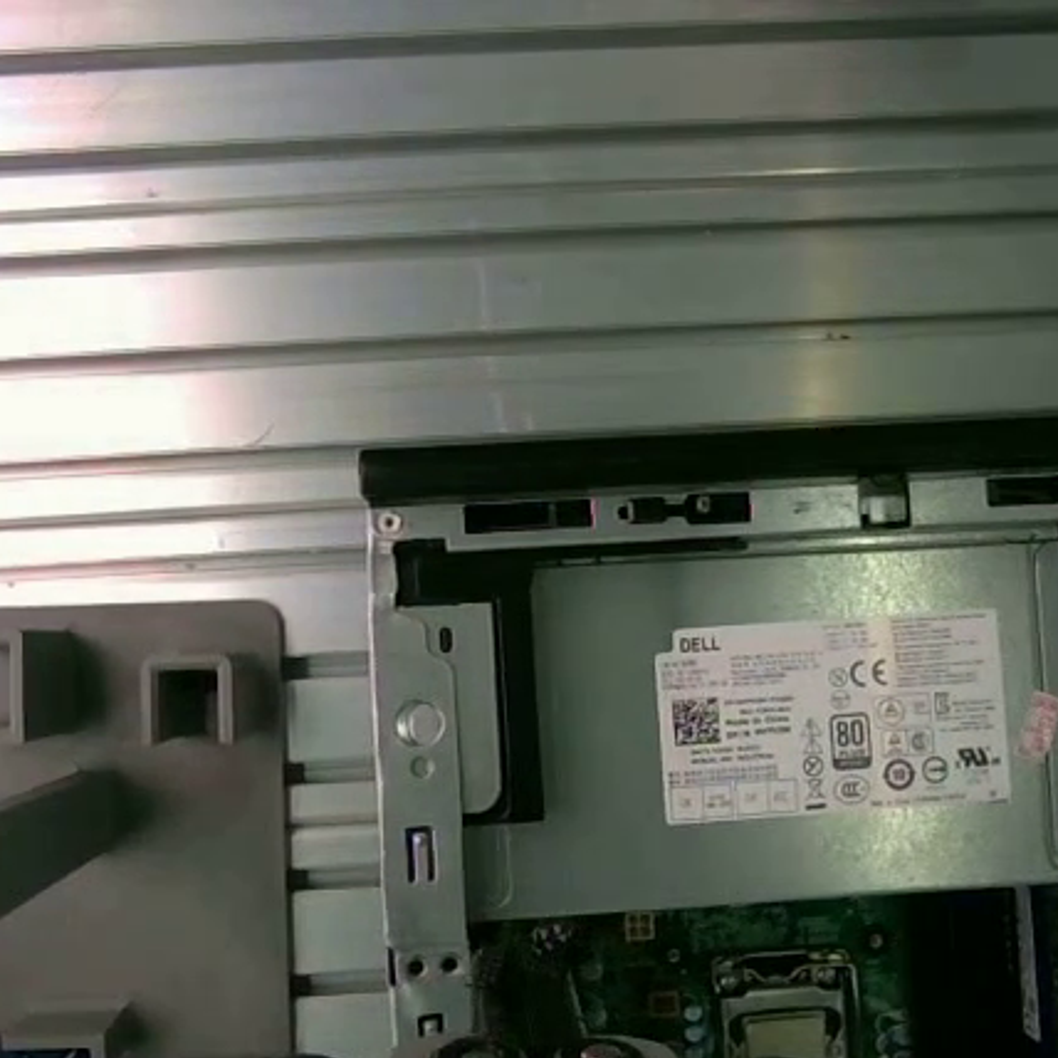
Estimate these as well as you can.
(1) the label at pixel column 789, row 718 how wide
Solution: Maybe 41 millimeters.
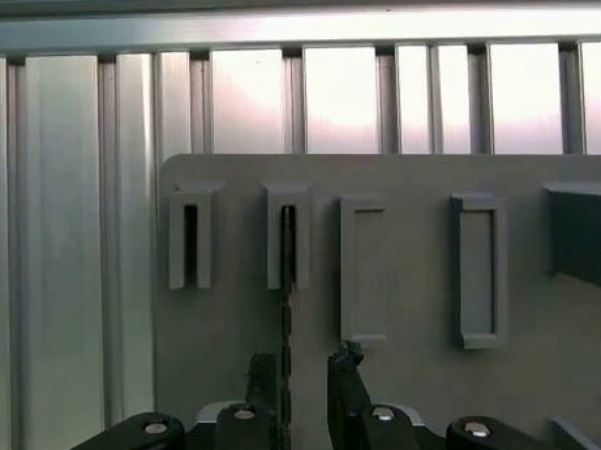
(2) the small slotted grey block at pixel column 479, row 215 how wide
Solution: Maybe 19 millimeters.
